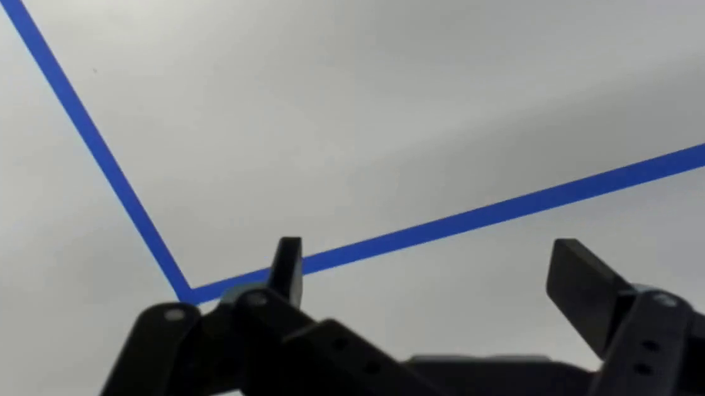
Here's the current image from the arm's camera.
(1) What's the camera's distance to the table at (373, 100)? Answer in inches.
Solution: Roughly 18.5 in from the viewpoint.
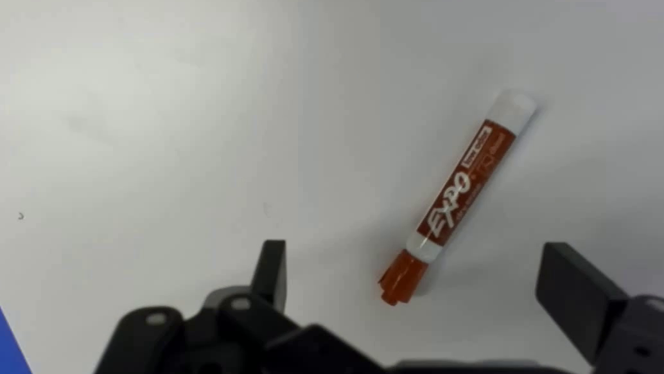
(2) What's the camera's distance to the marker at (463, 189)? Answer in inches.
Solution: Roughly 9.3 in from the viewpoint.
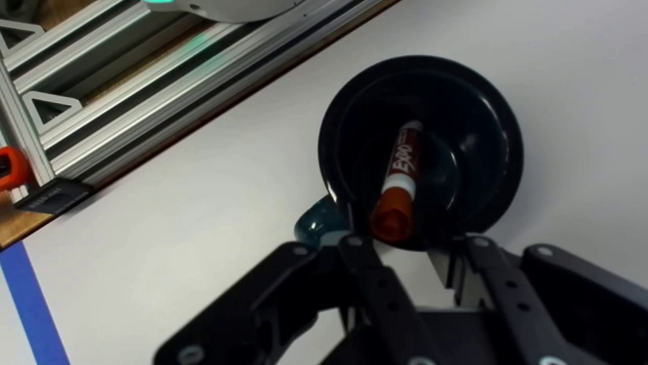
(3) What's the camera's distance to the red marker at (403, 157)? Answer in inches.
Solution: Roughly 8.3 in from the viewpoint.
